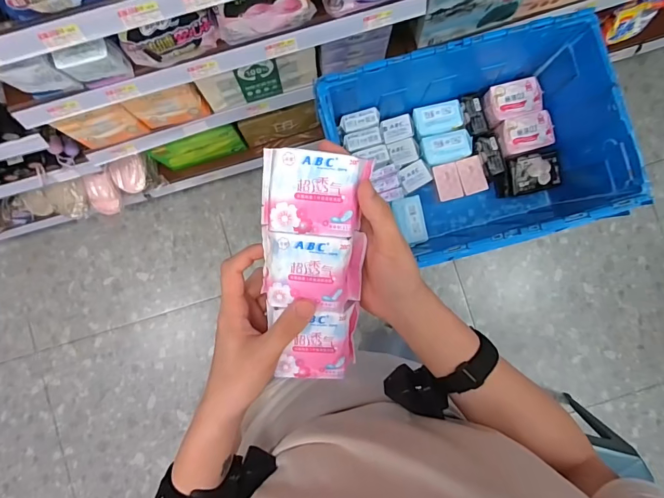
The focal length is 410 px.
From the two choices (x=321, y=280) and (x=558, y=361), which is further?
(x=558, y=361)

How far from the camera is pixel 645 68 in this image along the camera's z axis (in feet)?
5.301

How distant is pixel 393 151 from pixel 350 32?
29.8 cm

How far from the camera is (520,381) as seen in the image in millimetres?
396

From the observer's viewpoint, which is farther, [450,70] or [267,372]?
[450,70]

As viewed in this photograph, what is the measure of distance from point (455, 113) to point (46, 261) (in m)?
1.573

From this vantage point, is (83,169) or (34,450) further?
(34,450)

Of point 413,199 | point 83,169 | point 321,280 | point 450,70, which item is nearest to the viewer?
point 321,280

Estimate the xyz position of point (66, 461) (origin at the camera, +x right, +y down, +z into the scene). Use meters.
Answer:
(-1.010, 0.808, 1.556)

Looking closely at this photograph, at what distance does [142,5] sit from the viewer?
25.63 inches

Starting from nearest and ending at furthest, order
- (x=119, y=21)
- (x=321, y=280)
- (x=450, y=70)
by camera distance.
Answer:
(x=321, y=280) → (x=119, y=21) → (x=450, y=70)

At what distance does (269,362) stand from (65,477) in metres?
1.717

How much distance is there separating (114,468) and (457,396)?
1658 mm

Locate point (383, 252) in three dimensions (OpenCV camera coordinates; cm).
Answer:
(4.4, 0.3, 34.5)

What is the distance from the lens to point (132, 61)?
819mm

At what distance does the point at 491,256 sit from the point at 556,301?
0.293 m

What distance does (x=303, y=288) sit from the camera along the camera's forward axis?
0.348 metres

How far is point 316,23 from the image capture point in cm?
85.0

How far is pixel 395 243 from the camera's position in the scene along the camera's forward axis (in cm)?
34.0

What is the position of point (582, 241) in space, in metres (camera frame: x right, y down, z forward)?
(0.935, -0.028, 1.525)

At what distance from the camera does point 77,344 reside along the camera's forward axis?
1.597m

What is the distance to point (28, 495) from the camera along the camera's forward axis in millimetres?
1567

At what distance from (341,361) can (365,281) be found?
0.076 metres
